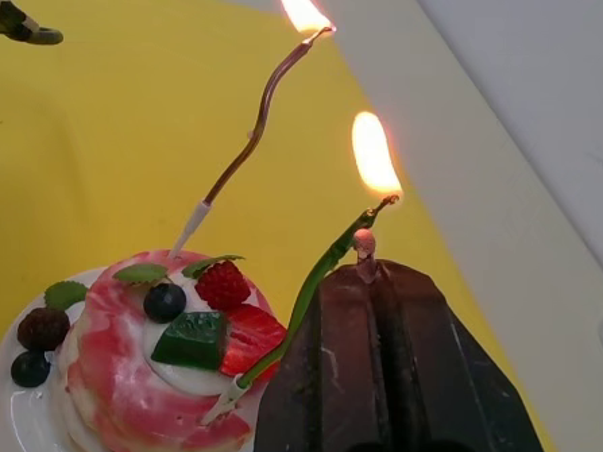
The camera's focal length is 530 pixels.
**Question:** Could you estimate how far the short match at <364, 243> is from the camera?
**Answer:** I'd say 0.093 meters.

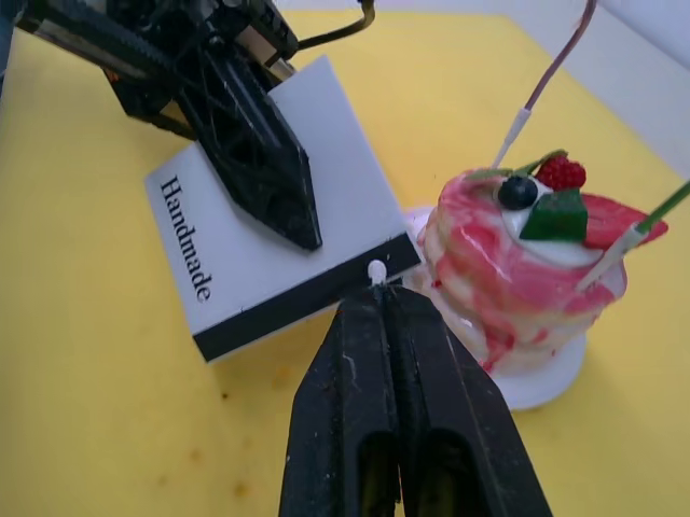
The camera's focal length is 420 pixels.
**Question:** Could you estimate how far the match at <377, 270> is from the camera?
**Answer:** I'd say 0.112 meters.

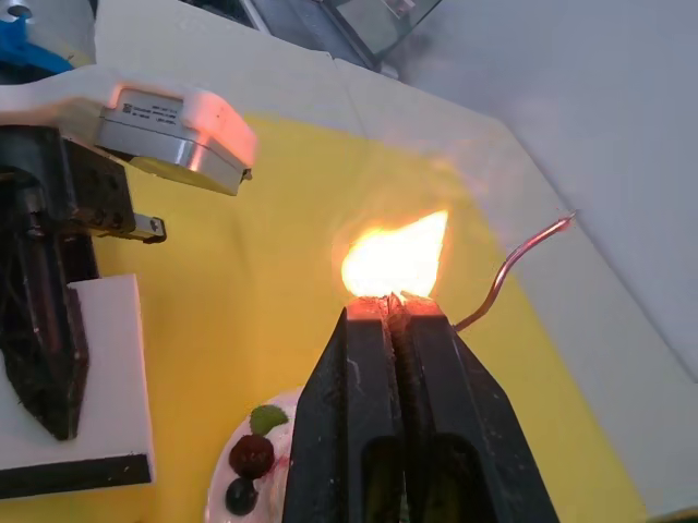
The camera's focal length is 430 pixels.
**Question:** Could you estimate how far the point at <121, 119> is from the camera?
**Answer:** I'd say 0.136 meters.

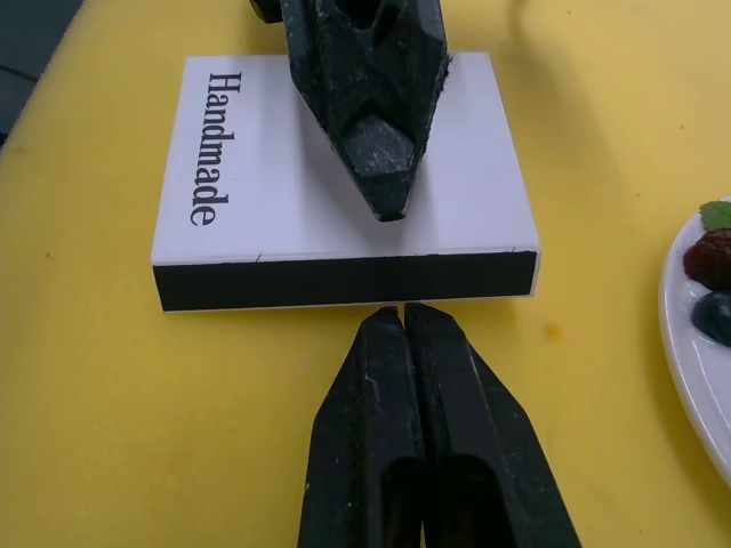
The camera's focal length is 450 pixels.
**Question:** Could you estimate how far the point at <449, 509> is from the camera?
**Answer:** I'd say 0.060 meters.

